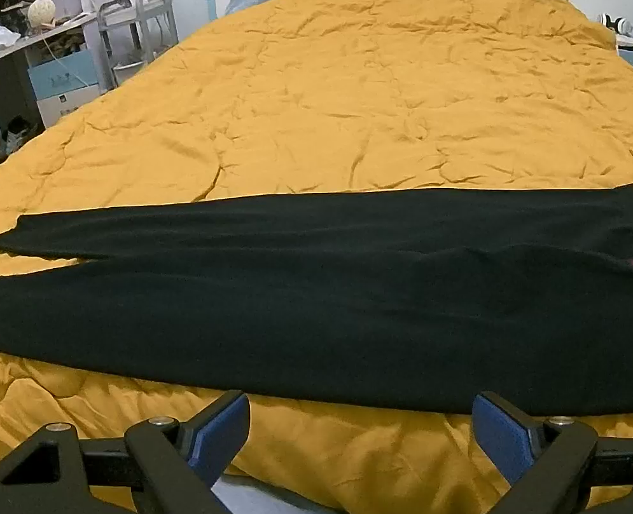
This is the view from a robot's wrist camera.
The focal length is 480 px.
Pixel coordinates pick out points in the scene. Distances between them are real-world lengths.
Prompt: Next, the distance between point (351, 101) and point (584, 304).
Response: It's about 674mm.

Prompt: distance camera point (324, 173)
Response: The depth is 663mm.

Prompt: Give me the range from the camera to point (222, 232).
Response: 540mm or so.

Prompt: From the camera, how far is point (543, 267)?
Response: The depth is 393mm.

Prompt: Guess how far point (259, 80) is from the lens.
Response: 1092mm from the camera.

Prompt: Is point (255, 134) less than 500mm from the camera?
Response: No

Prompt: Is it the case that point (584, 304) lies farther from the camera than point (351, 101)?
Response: No

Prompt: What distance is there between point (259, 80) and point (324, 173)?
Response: About 552mm apart.

